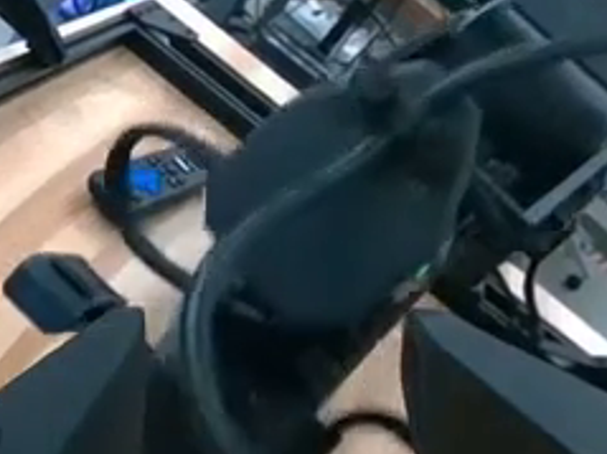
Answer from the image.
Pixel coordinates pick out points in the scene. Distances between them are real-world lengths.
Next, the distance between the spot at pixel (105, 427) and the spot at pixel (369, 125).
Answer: 160 mm
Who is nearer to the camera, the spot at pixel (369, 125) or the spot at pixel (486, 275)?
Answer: The spot at pixel (369, 125)
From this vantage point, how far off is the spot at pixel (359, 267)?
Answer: 218 mm
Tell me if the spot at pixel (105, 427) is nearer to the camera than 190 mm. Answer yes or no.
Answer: Yes
